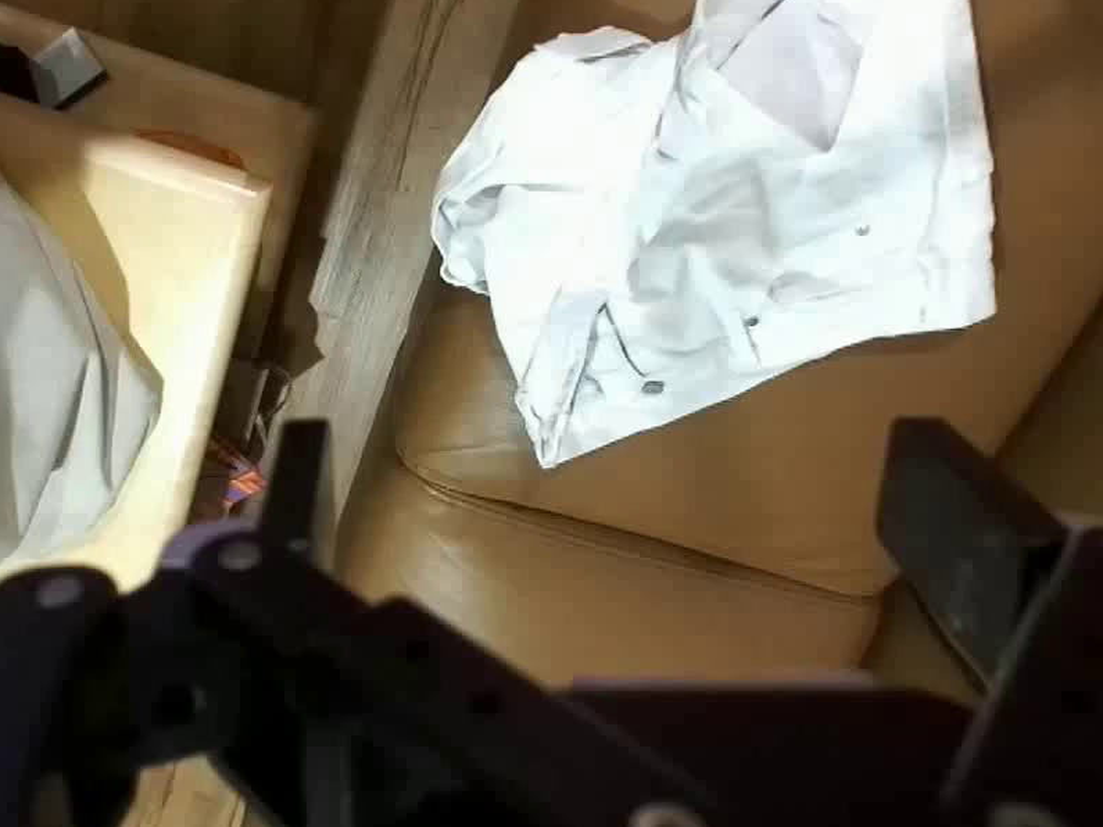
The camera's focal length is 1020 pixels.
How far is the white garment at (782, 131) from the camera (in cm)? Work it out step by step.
Physical size ≈ 39.3 cm
Opposite edges: (440, 248), (977, 66)
Size in pixels = √((977 - 440)² + (248 - 66)²) = 567 px
Depth = focal length · physical size / size in pixels = 1020 · 39.3 / 567 = 70.7 cm
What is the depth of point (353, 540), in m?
1.00
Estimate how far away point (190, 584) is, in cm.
11.2
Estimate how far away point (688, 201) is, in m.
0.71
